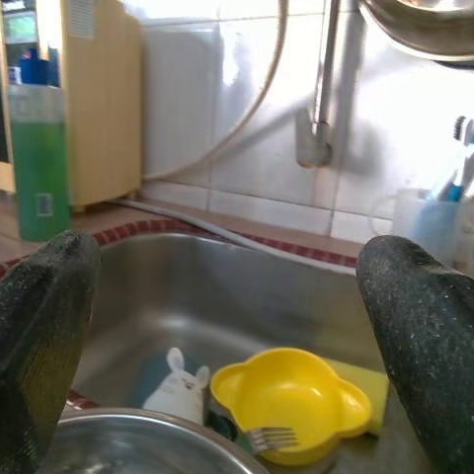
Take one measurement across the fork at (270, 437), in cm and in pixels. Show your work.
Real size ~ 4.3 cm
Edge pixels: (249, 441), (294, 433)
Size in the image = sqrt((294 - 249)**2 + (441 - 433)**2) = 46 px
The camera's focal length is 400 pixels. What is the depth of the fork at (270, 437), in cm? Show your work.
Distance from the camera = focal length * real size / size in the image = 400 * 4.3 / 46 = 37.4 cm
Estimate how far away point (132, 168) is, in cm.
63.8
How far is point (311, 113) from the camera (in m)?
0.519
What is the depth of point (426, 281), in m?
0.074
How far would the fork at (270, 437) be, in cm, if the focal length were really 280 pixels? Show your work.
Distance from the camera = focal length * real size / size in the image = 280 * 4.3 / 46 = 26.2 cm
